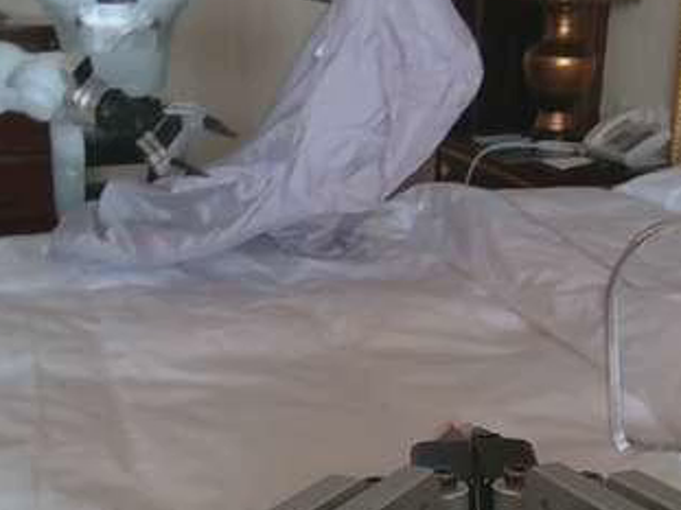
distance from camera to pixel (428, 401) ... 96.8 cm
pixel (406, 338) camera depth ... 114.8 cm
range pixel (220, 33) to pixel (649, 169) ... 191.5 cm
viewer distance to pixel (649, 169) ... 219.7 cm
